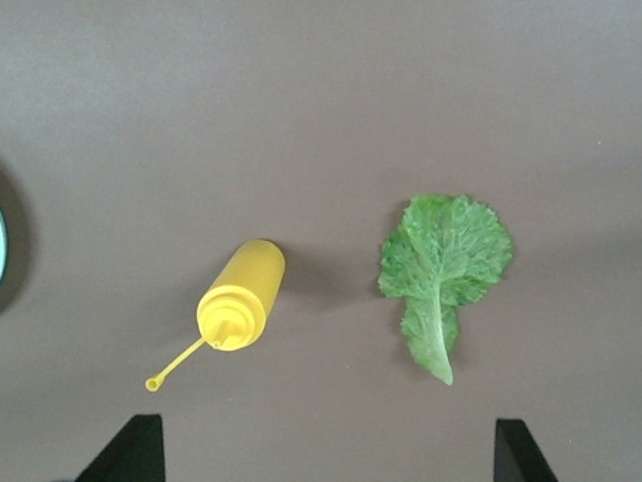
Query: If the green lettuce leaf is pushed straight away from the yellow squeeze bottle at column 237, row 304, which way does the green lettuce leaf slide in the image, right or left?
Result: right
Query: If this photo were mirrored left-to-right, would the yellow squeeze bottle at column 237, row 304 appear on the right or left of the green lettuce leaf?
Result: right
